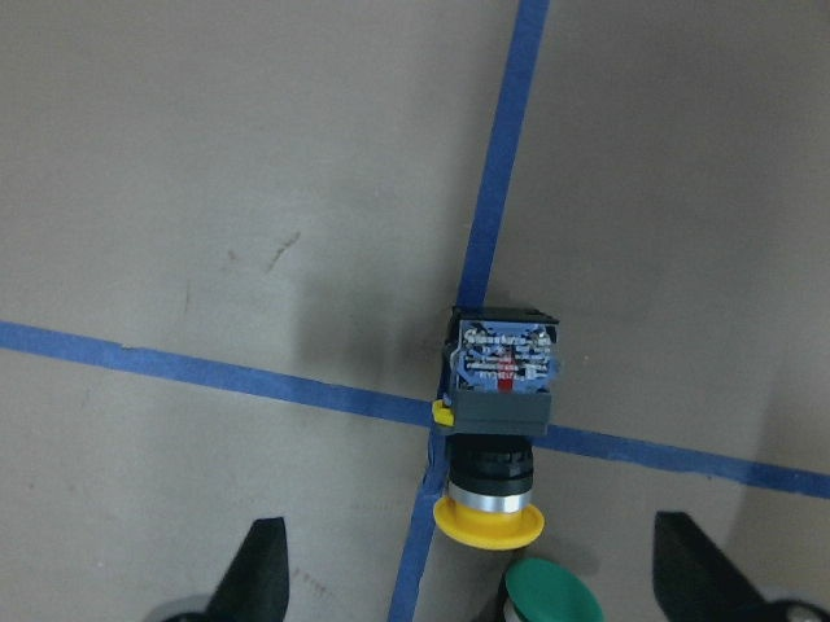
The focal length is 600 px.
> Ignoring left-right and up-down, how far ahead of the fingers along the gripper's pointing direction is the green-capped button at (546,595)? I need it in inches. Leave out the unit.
2.1
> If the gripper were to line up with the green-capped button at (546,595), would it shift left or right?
right
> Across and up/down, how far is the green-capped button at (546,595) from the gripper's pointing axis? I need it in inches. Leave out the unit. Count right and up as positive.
1.3, -2.0
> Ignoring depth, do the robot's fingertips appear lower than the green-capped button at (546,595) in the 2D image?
no
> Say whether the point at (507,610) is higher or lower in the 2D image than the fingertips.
lower
